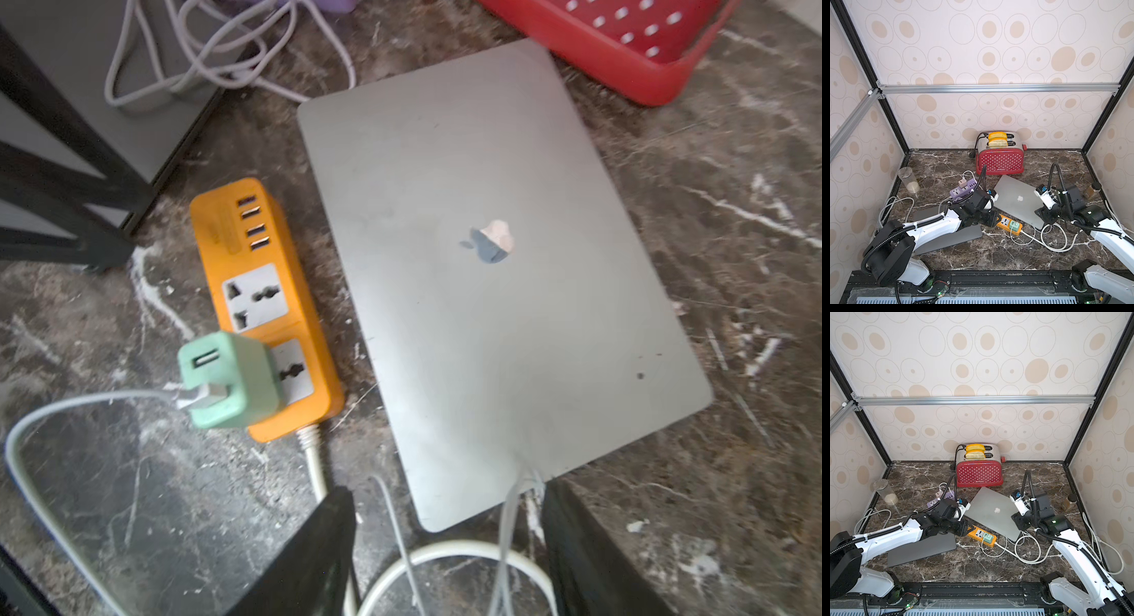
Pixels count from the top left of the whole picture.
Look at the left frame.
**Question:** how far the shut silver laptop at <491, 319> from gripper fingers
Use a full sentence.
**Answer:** The shut silver laptop at <491, 319> sits 152 mm from the gripper's fingertips.

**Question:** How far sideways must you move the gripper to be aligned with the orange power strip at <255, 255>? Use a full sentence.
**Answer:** Centering the tool tip on the orange power strip at <255, 255> calls for a sideways translation of 126 mm to the left.

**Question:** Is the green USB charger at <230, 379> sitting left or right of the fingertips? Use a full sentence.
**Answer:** To line up with the green USB charger at <230, 379>, the gripper must shift left.

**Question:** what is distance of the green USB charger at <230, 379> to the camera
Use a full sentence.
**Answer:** Along the camera's viewing axis, the green USB charger at <230, 379> is 163 mm out.

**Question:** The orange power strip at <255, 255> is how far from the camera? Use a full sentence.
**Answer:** In camera coordinates, the orange power strip at <255, 255> has a depth of 223 mm.

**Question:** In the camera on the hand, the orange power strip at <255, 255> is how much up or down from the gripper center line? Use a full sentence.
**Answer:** According to the wrist camera, the orange power strip at <255, 255> sits relative to the claw's center line at 15 mm up.

